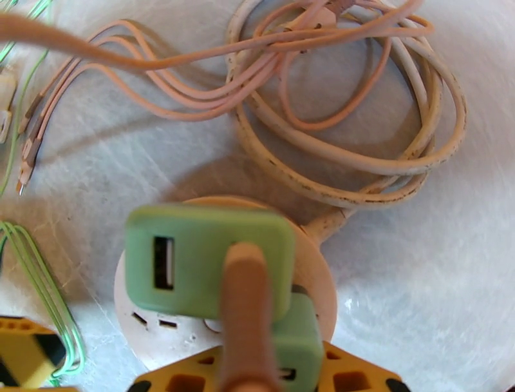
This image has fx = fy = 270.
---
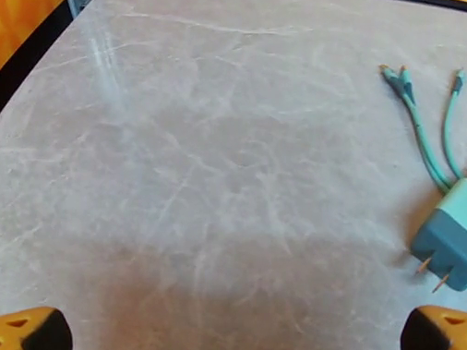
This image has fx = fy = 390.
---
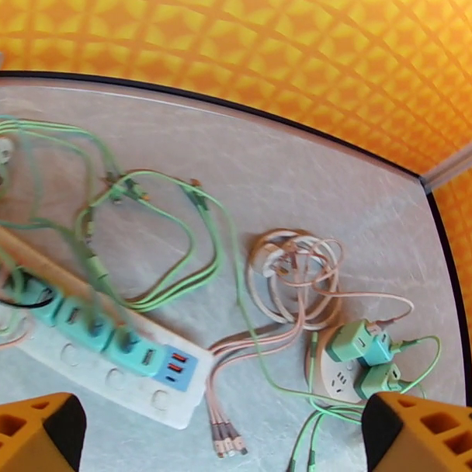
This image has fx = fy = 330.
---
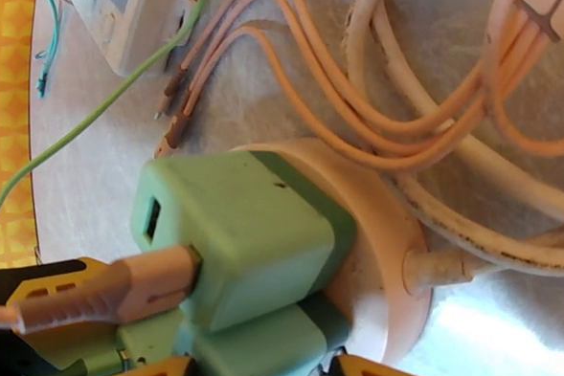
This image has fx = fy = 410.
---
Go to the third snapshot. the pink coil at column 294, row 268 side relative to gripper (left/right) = right
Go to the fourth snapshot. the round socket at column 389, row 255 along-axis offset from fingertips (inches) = 1
